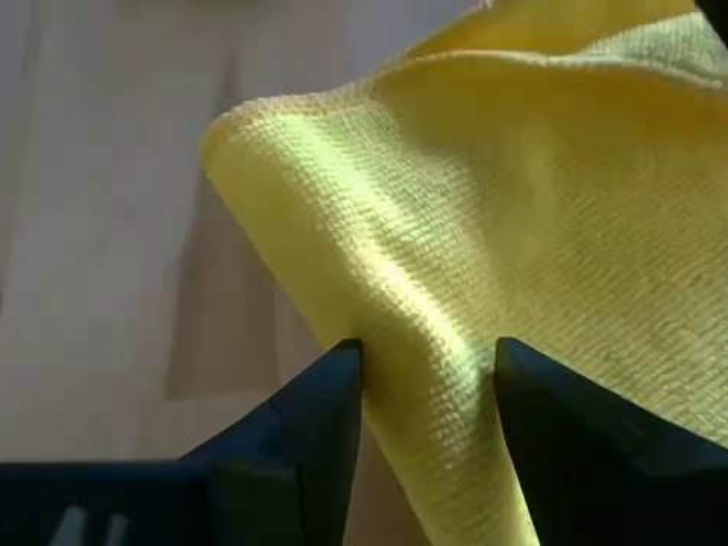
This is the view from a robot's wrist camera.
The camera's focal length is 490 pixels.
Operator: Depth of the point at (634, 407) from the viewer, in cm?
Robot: 7.1 centimeters
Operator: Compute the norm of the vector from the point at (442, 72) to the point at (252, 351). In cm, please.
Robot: 9.6 centimeters
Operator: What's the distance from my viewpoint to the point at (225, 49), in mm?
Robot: 172 millimeters
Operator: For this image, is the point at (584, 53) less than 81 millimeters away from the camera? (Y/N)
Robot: N
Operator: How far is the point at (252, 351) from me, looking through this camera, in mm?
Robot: 133 millimeters
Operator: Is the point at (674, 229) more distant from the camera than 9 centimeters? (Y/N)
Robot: Y
